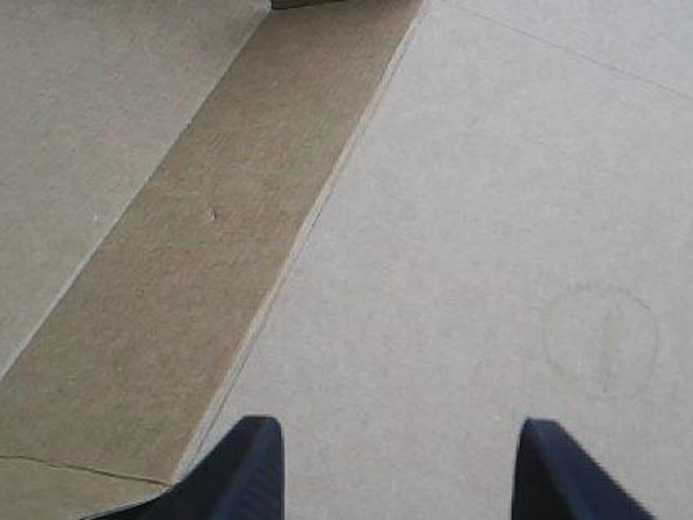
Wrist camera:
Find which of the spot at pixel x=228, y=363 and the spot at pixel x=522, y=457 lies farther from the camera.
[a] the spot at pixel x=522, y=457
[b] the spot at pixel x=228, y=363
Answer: b
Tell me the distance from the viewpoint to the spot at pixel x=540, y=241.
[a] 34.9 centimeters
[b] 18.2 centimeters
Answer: a
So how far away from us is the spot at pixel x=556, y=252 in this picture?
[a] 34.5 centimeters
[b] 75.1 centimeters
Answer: a
